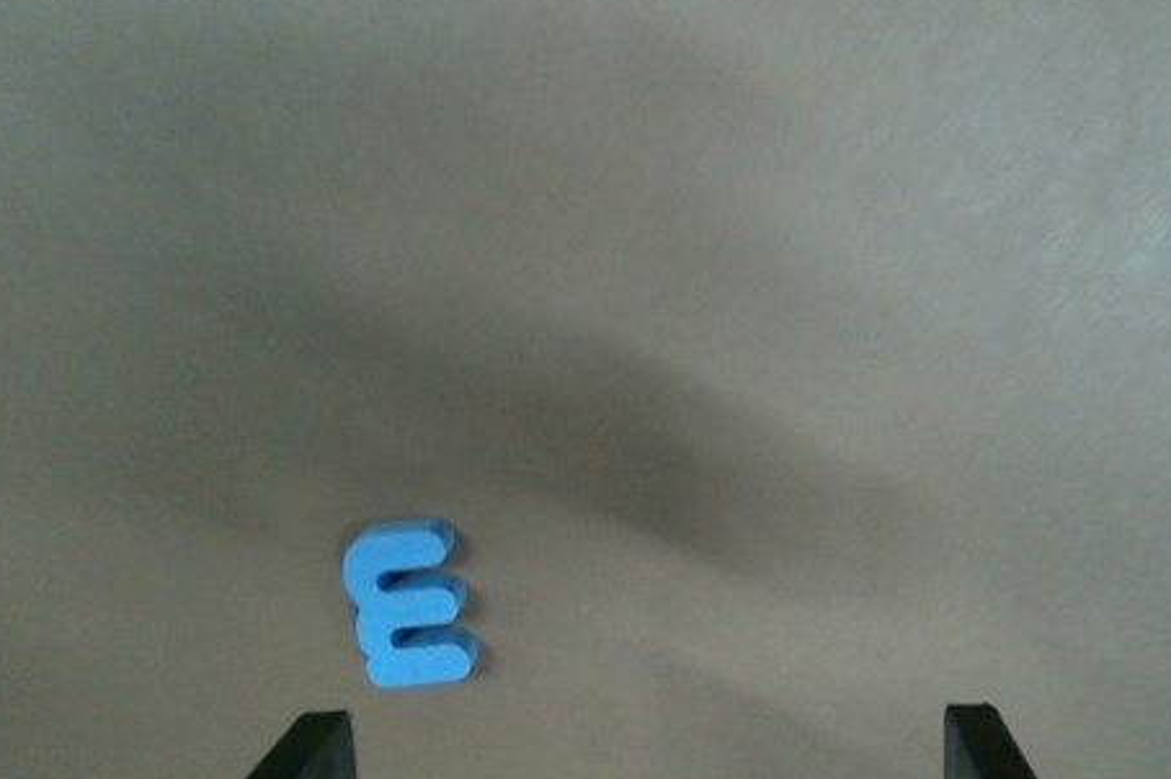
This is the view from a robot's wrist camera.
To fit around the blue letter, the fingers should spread 25 millimetres.
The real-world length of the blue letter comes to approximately 38 millimetres.
